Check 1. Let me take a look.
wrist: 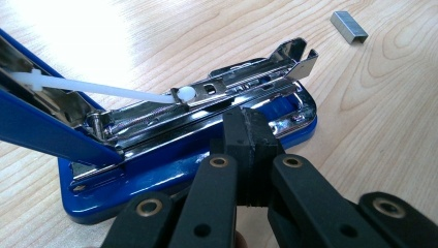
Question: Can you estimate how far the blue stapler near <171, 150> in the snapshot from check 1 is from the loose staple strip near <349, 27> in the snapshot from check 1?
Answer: Best guess: 17.9 centimeters.

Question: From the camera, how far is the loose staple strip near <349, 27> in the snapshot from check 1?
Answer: That's 18.4 centimeters.

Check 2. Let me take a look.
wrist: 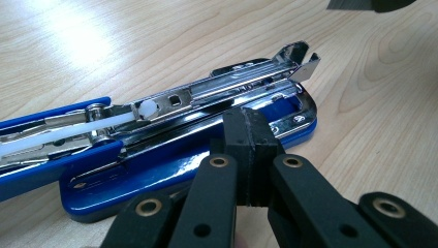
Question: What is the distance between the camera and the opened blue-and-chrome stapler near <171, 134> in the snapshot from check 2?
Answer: Estimated at 10.0 centimeters.

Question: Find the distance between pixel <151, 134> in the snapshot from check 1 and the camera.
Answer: Approximately 9.7 centimeters.

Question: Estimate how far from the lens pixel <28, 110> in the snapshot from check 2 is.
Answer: Close to 12.4 centimeters.

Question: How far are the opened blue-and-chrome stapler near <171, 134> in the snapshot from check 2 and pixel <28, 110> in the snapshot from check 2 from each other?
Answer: About 8.9 centimeters, straight-line.

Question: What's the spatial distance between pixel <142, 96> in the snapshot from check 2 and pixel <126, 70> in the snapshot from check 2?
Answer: It comes to 2.5 centimeters.

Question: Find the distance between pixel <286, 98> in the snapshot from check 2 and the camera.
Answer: I'd estimate 12.3 centimeters.

